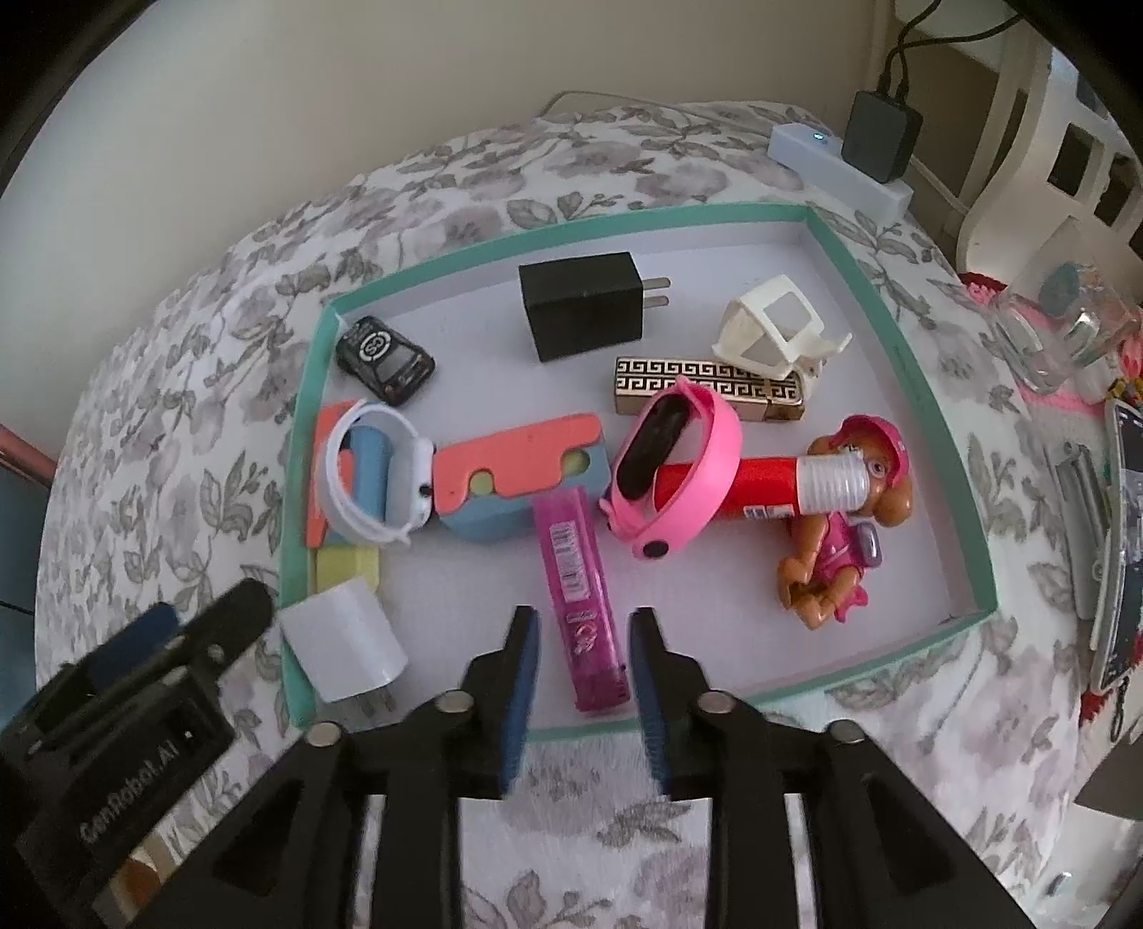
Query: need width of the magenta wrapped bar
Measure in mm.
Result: 20 mm
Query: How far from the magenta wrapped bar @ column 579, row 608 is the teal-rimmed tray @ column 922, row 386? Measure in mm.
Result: 178 mm
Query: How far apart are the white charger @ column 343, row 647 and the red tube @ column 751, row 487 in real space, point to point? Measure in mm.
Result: 158 mm
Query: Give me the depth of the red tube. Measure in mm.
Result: 138 mm
